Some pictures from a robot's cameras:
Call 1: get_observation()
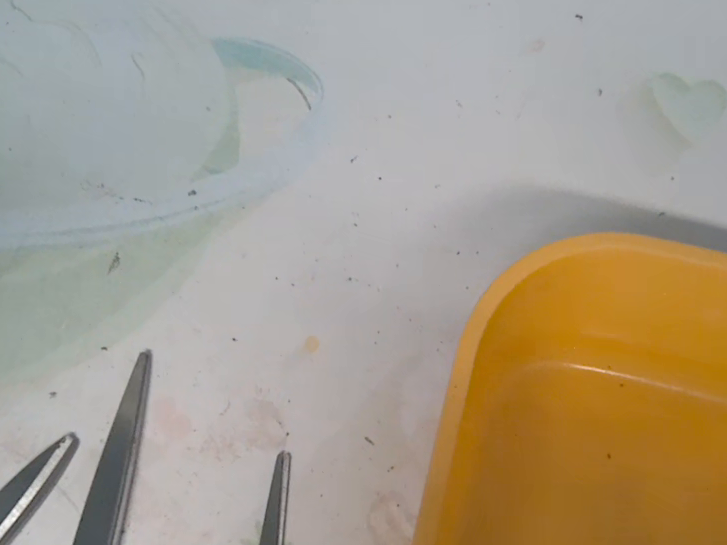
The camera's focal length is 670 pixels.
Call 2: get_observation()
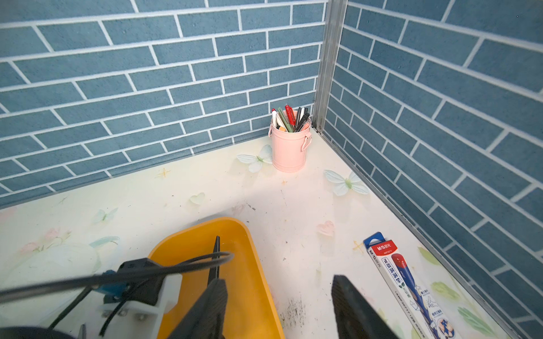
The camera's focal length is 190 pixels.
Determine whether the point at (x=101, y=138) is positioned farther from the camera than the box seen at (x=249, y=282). yes
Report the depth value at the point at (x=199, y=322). about 6.7 centimetres
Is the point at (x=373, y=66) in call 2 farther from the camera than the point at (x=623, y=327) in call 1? yes
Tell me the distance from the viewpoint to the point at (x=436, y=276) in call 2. about 33.9 centimetres
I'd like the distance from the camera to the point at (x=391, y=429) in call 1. about 25.0 centimetres
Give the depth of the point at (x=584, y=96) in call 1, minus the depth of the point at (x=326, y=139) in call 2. -33.8 centimetres
